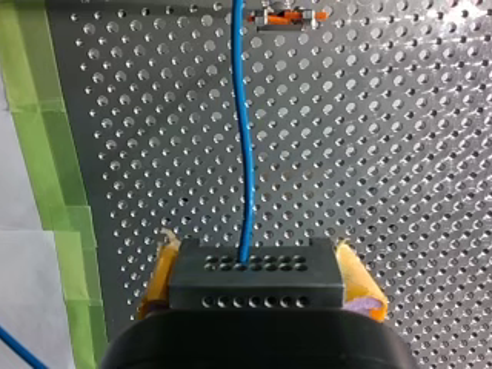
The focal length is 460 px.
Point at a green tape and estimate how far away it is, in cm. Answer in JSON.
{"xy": [19, 19], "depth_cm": 39.0}
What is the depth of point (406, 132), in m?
0.416
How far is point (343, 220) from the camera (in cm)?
45.0
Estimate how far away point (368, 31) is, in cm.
38.6
